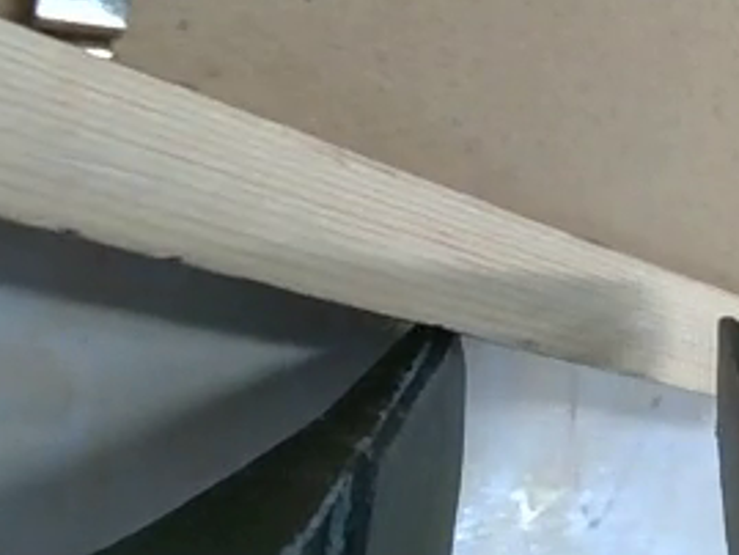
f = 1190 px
- What's the camera depth reading for point (548, 344)?
A. 6 centimetres
B. 9 centimetres
C. 25 centimetres
D. 15 centimetres
- D.
- If you measured straight from point (619, 537) to point (399, 81) with a ruler, what would you get?
A. 9 centimetres
B. 13 centimetres
- A.
- Next: point (399, 81) or point (666, 226), which is closer to the camera?
A. point (399, 81)
B. point (666, 226)
- A.
- Camera-to-point (355, 171) range?
A. 13 centimetres
B. 25 centimetres
- A.
- distance point (111, 501) and point (666, 226)
A. 14 centimetres
B. 4 centimetres
C. 9 centimetres
D. 6 centimetres
- C.
